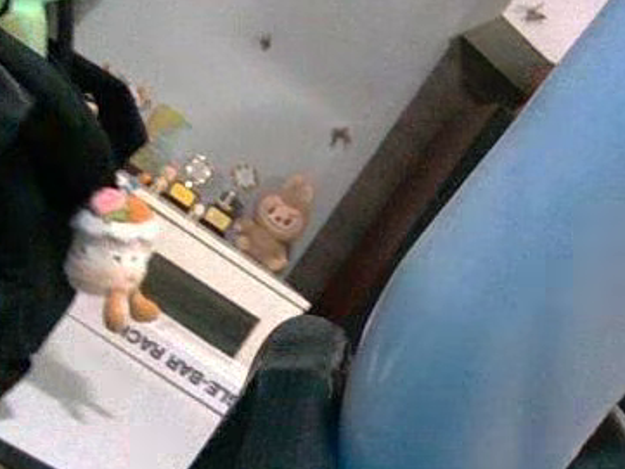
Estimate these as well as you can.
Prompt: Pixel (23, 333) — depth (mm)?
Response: 636

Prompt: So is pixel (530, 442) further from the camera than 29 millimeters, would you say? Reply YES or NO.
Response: YES

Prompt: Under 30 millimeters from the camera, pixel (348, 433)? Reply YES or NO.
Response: NO

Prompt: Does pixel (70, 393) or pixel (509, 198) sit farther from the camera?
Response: pixel (70, 393)

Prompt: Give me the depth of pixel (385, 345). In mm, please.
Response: 64

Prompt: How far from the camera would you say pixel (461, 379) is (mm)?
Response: 60

